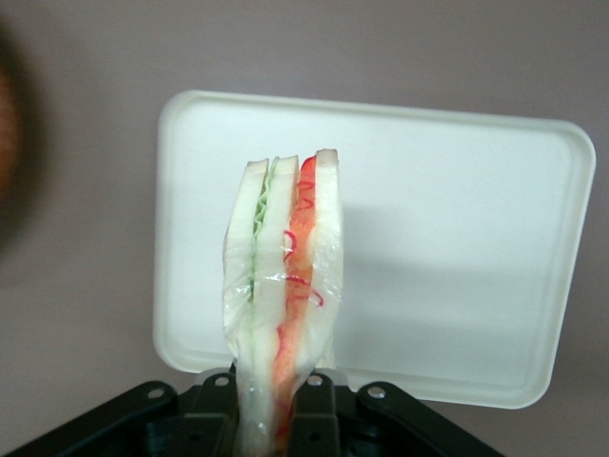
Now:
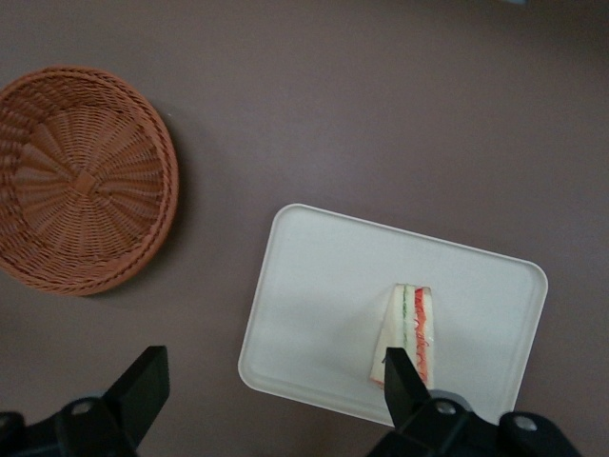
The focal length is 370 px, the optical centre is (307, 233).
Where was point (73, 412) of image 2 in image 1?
on the gripper
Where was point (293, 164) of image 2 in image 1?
[177, 32]
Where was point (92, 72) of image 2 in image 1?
out of view
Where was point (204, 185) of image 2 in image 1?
[55, 89]
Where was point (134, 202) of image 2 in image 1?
out of view
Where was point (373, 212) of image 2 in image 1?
[309, 87]
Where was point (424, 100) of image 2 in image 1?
out of view
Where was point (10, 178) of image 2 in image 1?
out of view
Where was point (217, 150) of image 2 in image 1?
[61, 31]
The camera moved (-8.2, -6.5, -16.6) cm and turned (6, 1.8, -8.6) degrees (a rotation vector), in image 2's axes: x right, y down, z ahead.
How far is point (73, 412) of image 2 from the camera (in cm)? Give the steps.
In image 1: it moves with the camera, so can't triangulate
Depth ≈ 10.1 cm
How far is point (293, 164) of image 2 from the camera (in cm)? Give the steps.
In image 1: (177, 32)
Lens distortion: small
Without the rotation = (177, 32) rotated by (-6, -1.8, 8.6) degrees = (198, 61)
Shift in y = 61 − 164 = -103 px
Pixels from centre = 61 − 233 = -172 px
Depth = (focal length × move down − pixels from centre × move ahead) / shift = (370 × (-6.5) − (-172) × (-16.6)) / (-103) = (-2405 − 2855.2) / (-103) = -5260.2 / (-103) = 51.1 cm
